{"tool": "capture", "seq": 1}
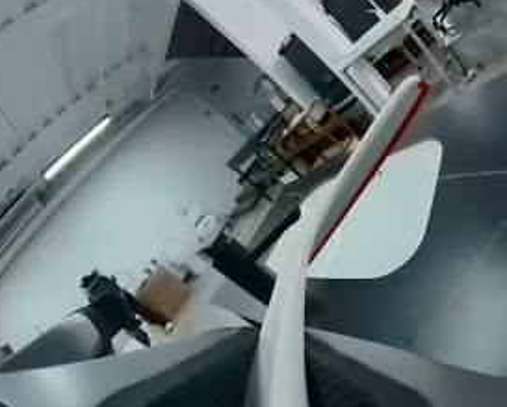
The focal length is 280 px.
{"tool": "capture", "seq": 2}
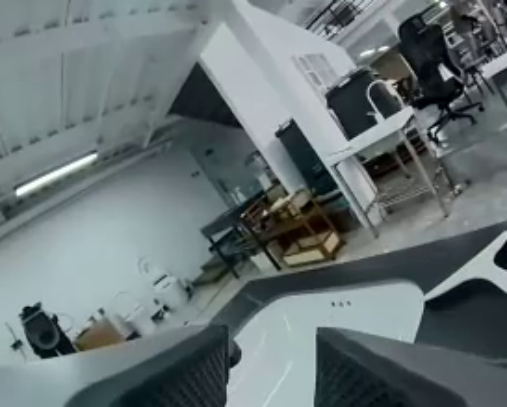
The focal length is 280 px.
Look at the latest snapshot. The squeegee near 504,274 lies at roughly 26 centimetres from the camera.
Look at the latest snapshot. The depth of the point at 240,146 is 522 centimetres.
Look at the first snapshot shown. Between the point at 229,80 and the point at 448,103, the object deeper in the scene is the point at 229,80.
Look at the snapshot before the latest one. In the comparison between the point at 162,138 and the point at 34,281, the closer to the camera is the point at 34,281.
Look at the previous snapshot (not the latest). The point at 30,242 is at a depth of 400 centimetres.
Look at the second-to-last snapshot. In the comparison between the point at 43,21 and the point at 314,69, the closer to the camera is the point at 43,21.
